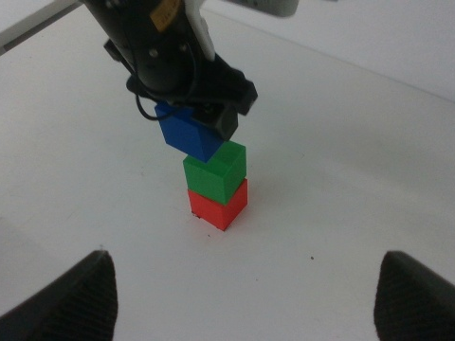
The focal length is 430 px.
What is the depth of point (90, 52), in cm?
73.4
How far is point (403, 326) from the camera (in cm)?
10.3
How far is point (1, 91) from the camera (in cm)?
68.9
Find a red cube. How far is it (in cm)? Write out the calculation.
Pixel: (219, 213)
Endpoints: (192, 212), (247, 202)
Size in pixels = sqrt((247 - 192)^2 + (212 - 202)^2) = 56 px
Physical size: about 6.7 cm
Distance = focal length * physical size / size in pixels = 430 * 6.7 / 56 = 51.4 cm
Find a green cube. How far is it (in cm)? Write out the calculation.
Pixel: (215, 176)
Endpoints: (187, 180), (246, 169)
Size in pixels = sqrt((246 - 187)^2 + (180 - 169)^2) = 60 px
Physical size: about 6.6 cm
Distance = focal length * physical size / size in pixels = 430 * 6.6 / 60 = 47.3 cm
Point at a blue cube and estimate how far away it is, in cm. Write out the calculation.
Pixel: (194, 138)
Endpoints: (157, 104), (210, 156)
Size in pixels = sqrt((210 - 157)^2 + (156 - 104)^2) = 74 px
Physical size: about 6.9 cm
Distance = focal length * physical size / size in pixels = 430 * 6.9 / 74 = 40.1 cm
